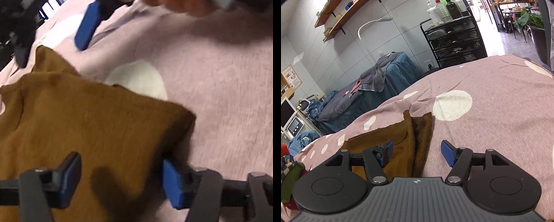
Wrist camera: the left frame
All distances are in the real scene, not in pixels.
What is the distance between pixel (267, 209) and pixel (12, 25), measured point to point?
Close to 18.3 cm.

Let me know the depth of pixel (16, 10).
Looks like 15.9 cm.

pixel (15, 21) vs pixel (162, 136), which is further away
Pixel (15, 21) is deeper.

Say the depth of pixel (12, 25).
Maybe 16.6 cm.

How far from the camera would you say pixel (32, 25) is?
17.9 cm from the camera.

